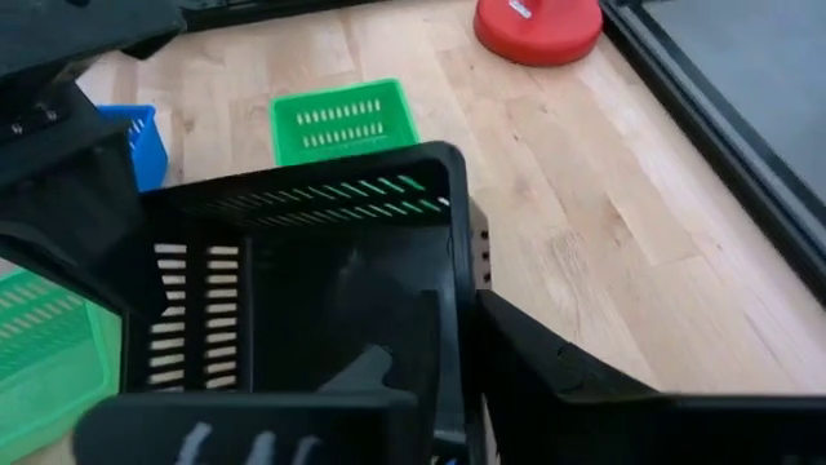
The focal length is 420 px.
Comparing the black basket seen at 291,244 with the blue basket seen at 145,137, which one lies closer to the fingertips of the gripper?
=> The black basket.
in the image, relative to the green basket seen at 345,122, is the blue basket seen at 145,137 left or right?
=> Left.
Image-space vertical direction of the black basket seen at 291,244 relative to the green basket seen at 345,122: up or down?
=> Down.
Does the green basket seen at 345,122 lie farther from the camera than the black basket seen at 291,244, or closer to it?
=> Farther.
